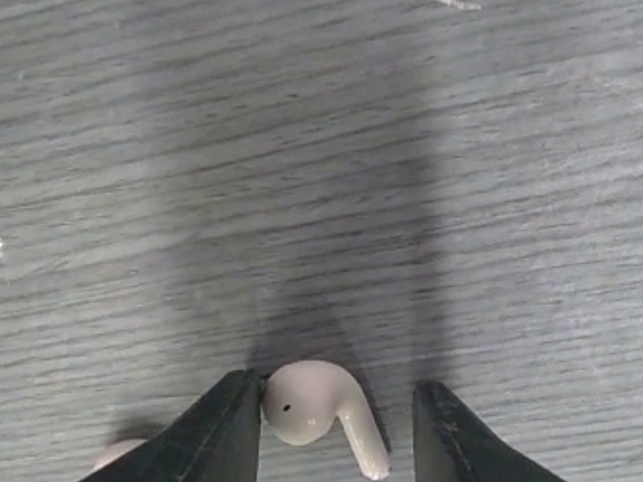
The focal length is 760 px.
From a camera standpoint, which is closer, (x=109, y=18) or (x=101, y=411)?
(x=109, y=18)

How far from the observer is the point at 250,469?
0.133 m

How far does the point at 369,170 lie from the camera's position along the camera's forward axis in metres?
0.137

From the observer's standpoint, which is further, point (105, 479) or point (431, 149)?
point (431, 149)

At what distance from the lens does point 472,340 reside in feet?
0.472

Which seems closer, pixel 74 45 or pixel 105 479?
pixel 105 479

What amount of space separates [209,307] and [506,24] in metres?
0.074

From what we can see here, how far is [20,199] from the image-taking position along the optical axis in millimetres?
143

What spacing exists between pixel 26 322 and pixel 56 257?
1.6 cm

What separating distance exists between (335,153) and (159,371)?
0.185 ft

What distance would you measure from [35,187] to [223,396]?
53mm

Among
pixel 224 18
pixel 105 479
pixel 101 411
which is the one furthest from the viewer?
pixel 101 411

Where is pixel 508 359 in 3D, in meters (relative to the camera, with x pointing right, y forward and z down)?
(0.036, 0.144, 0.023)

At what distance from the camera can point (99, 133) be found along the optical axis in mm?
139

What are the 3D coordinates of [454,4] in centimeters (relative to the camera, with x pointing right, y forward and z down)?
(2.2, 12.8, -3.9)

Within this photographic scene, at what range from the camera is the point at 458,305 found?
0.142 m

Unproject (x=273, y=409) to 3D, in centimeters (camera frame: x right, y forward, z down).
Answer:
(-0.9, 14.8, 3.3)

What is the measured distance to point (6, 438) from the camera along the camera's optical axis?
0.522ft

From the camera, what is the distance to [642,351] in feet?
0.465

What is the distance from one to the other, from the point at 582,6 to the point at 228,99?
61 mm

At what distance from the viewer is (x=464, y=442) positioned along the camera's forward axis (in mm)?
103

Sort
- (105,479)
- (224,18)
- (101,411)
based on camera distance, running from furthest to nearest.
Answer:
(101,411), (224,18), (105,479)
